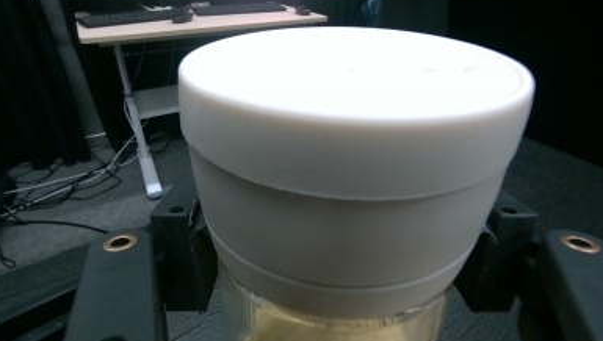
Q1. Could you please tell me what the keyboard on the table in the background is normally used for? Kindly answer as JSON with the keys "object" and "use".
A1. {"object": "keyboard", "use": "typing text and commands into a computer"}

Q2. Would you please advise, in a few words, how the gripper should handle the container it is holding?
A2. Hold it firmly, upright, without squeezing too hard.

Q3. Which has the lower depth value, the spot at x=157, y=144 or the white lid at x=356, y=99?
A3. The closer one is the white lid at x=356, y=99.

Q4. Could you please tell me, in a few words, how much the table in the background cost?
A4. Sorry, the photo can't show its price.

